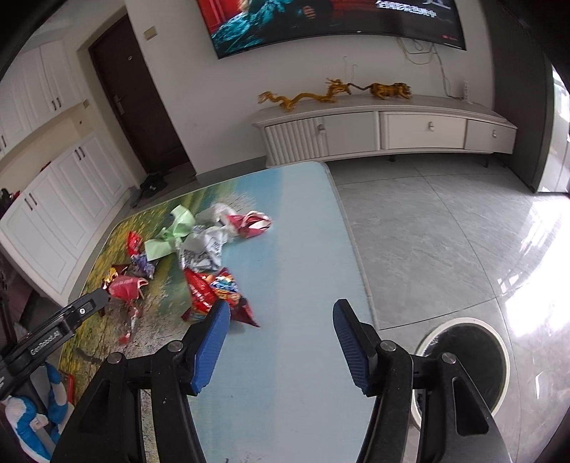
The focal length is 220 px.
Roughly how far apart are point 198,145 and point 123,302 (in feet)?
4.414

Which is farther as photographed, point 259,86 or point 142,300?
point 259,86

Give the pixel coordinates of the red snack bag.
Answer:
(214, 289)

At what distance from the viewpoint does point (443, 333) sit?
1.023 ft

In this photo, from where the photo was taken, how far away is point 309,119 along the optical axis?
921 millimetres

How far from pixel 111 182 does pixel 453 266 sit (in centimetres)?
277.1

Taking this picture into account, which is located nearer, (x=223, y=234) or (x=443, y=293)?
(x=223, y=234)

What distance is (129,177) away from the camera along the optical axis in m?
1.893

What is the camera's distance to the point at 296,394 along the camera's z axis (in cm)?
16.2

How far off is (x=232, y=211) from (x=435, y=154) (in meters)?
1.516

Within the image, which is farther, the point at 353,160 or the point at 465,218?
the point at 353,160

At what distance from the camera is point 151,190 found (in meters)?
1.724

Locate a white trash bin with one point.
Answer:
(463, 360)

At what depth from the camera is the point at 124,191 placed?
1.915 meters

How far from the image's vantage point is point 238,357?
0.651ft

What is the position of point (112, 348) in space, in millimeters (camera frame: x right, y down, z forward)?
(-257, 152, 233)

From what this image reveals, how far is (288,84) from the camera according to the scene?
0.998 meters

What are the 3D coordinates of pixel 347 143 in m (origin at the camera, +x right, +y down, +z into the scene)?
(0.345, -0.544, 1.009)

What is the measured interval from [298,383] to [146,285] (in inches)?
10.74
